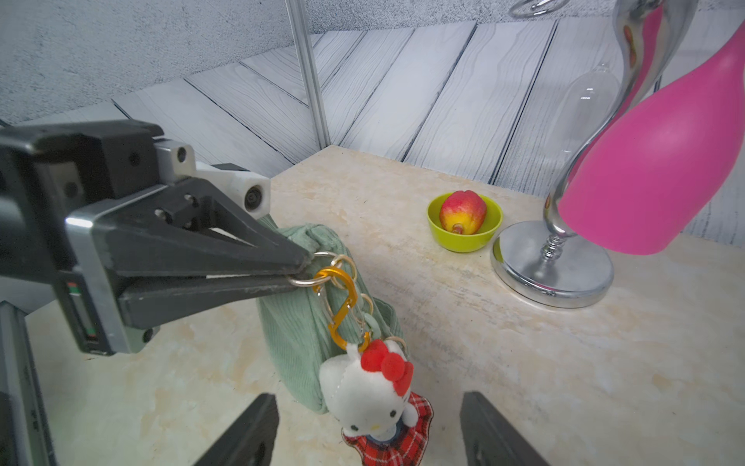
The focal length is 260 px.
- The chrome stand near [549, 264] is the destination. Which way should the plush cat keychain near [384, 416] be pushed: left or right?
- Right.
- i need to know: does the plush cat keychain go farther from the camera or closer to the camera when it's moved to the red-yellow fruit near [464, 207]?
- Farther.
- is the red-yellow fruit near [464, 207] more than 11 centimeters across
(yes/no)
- No.
